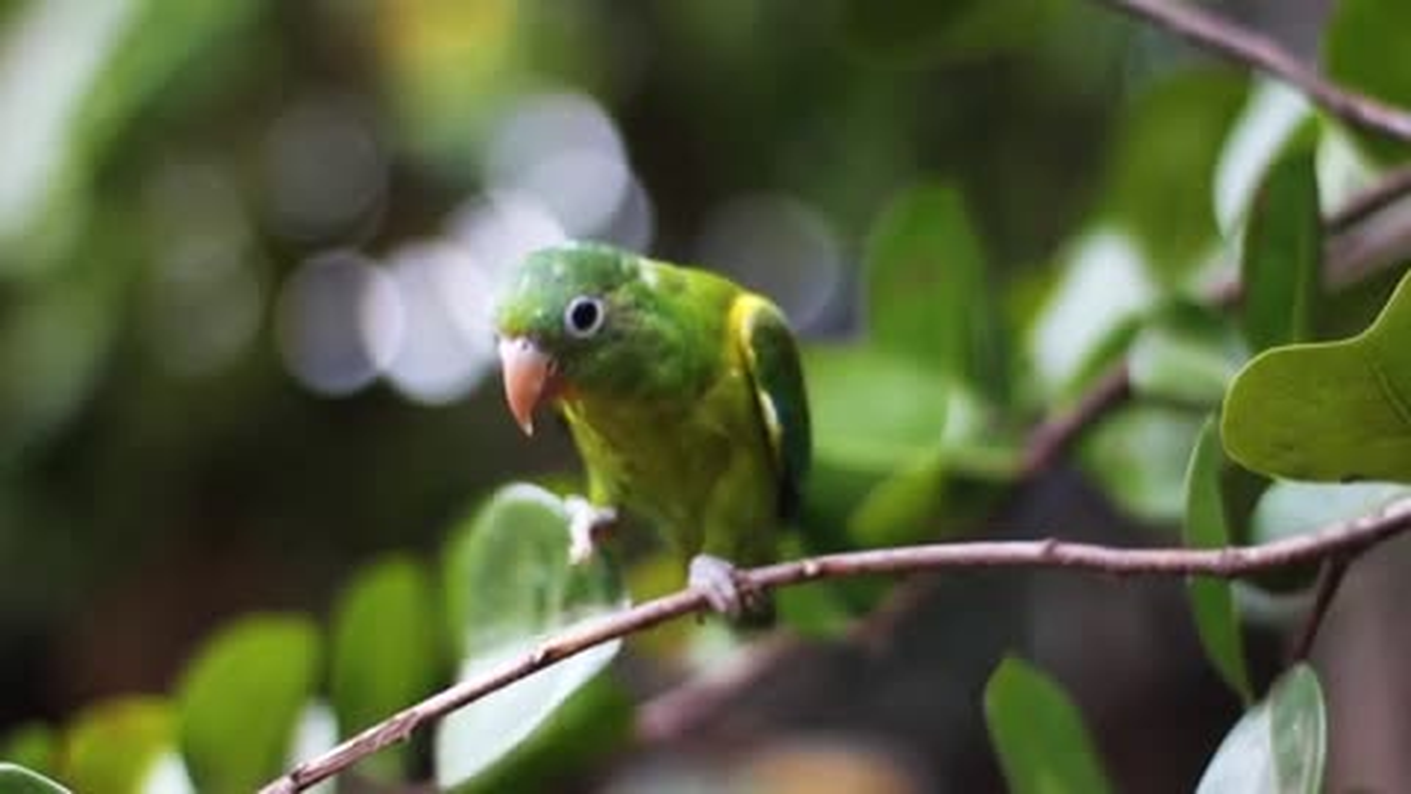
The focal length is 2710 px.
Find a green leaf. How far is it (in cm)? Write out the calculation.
Location: (1209, 539)
Edges: (1206, 421), (1244, 701)
Apparent span = sqrt((1244 - 1206)**2 + (701 - 421)**2) = 283 px
Physical span ~ 6.7 cm
Depth = focal length * physical span / apparent span = 2710 * 6.7 / 283 = 64.2 cm
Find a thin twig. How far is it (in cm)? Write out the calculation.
Location: (1321, 604)
Edges: (1297, 660), (1341, 557)
Apparent span = sqrt((1341 - 1297)**2 + (660 - 557)**2) = 112 px
Physical span ~ 2.6 cm
Depth = focal length * physical span / apparent span = 2710 * 2.6 / 112 = 62.9 cm
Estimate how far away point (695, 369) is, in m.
0.767
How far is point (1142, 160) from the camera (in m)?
0.870
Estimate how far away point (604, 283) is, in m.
0.744
